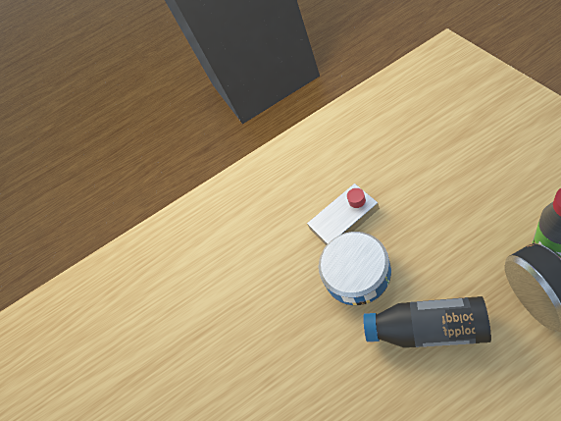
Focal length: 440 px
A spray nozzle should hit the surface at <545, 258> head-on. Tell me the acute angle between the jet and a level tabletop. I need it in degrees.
73 degrees.
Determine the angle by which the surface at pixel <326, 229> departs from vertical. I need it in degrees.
90 degrees.
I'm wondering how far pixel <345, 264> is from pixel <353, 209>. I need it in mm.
90 millimeters.
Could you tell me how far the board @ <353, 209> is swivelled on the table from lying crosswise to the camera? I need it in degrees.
36 degrees.
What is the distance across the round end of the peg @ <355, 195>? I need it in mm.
23 millimeters.
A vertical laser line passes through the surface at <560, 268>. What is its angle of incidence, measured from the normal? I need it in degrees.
4 degrees.
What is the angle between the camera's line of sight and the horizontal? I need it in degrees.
53 degrees.
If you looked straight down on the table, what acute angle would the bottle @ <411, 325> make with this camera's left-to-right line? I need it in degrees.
3 degrees.
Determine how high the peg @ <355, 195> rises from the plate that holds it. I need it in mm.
14 millimeters.
